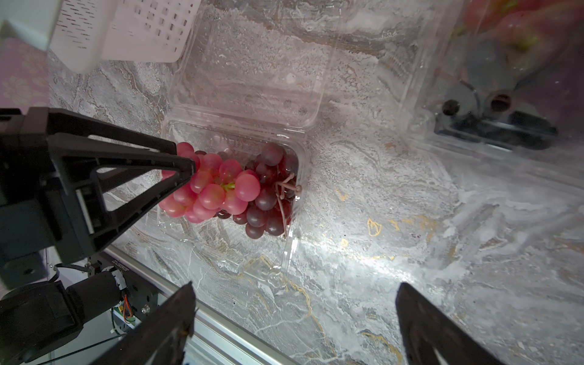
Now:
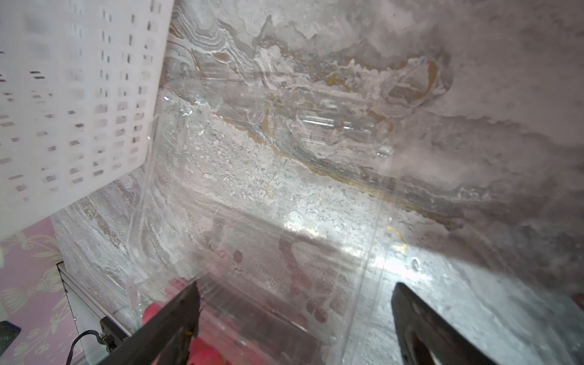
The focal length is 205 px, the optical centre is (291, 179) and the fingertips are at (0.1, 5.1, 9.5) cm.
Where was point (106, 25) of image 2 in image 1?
out of view
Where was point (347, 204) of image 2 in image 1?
[323, 58]
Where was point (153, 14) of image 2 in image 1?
out of view
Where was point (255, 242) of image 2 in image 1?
[260, 106]
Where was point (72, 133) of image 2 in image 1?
out of view
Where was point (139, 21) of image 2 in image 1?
out of view
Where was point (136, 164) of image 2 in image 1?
[174, 56]
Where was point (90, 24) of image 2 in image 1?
out of view
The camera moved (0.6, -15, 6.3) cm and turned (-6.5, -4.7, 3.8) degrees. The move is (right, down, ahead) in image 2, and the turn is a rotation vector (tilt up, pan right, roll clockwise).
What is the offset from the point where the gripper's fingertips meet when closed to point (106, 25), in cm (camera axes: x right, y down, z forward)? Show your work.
Match in image 1: out of view, so can't triangulate
Depth by eye ≈ 10.9 cm
Right of the camera ≈ -9.9 cm
Down from the camera ≈ -7.6 cm
Offset = (right, down, depth) − fingertips = (-9.9, -7.6, 10.9) − (0.1, 5.1, 9.5) = (-10.0, -12.7, 1.4) cm
Between the fingers? no
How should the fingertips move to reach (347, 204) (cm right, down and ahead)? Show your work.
Match in image 1: (323, 58)
Lens distortion: small, but non-square pixels can throw off triangulation
Depth by eye ≈ 12.3 cm
Right of the camera = (x − centre x) × depth ÷ focal length = (347 − 291) × 12.3 ÷ 205 = 3.4 cm
Down from the camera = (y − centre y) × depth ÷ focal length = (204 − 179) × 12.3 ÷ 205 = 1.5 cm
Offset = (right, down, depth) − fingertips = (3.4, 1.5, 12.3) − (0.1, 5.1, 9.5) = (3.3, -3.6, 2.8) cm
Between the fingers? no
